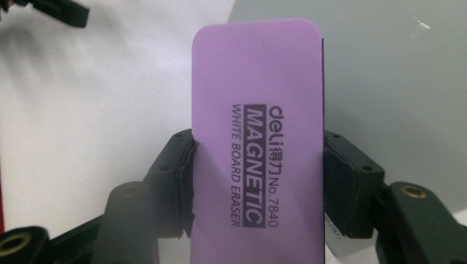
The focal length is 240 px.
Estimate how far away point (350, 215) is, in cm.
7.0
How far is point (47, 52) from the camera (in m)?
0.274
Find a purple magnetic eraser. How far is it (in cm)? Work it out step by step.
Pixel: (258, 226)
Edge pixels: (198, 141), (322, 141)
Size in pixels = 322 - 198 = 124 px
Actual size ≈ 4.4 cm
Depth = focal length × actual size / size in pixels = 240 × 4.4 / 124 = 8.5 cm
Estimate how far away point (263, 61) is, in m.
0.086
